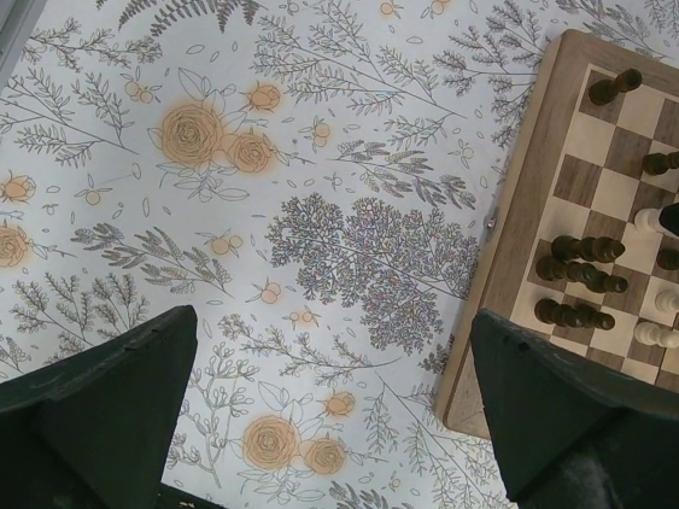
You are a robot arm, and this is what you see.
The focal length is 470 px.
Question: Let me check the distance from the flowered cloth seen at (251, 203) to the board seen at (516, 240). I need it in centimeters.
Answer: 18.3

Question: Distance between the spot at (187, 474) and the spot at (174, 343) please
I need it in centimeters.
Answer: 24.3

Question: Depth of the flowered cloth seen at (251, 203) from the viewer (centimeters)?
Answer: 32.3

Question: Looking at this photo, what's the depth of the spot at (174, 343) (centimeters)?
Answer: 12.8

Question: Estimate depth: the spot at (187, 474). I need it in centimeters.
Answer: 32.4

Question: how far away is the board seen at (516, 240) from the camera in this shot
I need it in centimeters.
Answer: 32.1

